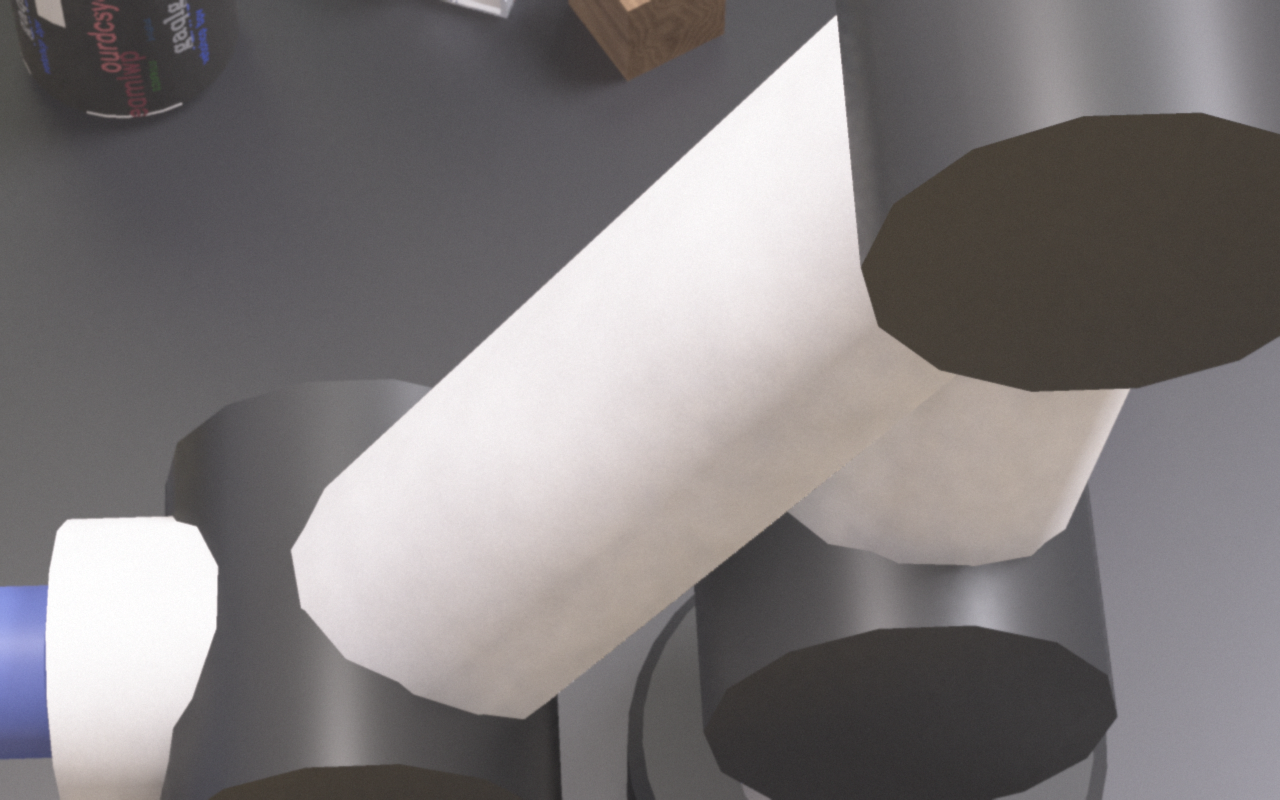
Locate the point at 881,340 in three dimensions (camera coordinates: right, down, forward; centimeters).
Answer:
(4.8, -1.2, 79.2)

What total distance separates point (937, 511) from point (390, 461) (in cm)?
12.6

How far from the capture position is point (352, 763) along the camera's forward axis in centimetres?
89.0

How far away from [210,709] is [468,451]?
0.099 meters

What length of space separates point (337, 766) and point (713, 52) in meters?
0.356

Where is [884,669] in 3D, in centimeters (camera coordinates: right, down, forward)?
(5.4, 6.0, 88.1)

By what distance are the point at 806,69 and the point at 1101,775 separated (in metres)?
0.293

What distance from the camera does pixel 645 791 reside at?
1013 millimetres

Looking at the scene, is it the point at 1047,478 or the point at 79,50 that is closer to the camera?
the point at 1047,478

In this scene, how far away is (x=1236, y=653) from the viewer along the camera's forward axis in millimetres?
1073

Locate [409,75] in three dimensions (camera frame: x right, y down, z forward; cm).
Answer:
(-6.8, -9.6, 117.4)

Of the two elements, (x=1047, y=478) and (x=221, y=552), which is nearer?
(x=1047, y=478)

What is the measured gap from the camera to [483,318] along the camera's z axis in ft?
3.704

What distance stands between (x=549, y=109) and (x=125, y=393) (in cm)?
15.4

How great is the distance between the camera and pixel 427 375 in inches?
44.04

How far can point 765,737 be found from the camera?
0.907 m

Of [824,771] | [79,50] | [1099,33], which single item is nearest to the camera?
[1099,33]

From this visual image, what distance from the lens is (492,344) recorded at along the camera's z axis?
874 millimetres

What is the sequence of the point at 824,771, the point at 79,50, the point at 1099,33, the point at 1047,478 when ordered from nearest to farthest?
the point at 1099,33 < the point at 1047,478 < the point at 824,771 < the point at 79,50

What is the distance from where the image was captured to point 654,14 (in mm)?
1154

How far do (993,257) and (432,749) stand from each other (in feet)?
0.716

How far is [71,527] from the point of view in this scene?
94.9 cm
